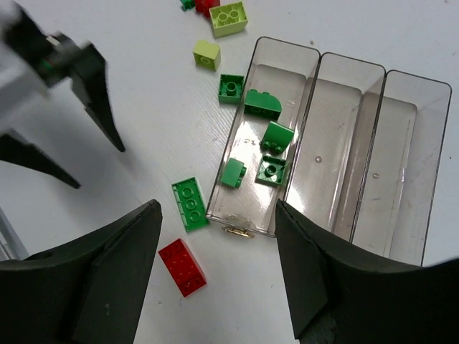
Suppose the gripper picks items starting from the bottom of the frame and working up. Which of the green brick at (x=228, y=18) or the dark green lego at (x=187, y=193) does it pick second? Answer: the green brick
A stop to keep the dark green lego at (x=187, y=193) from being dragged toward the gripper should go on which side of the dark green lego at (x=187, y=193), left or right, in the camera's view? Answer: right
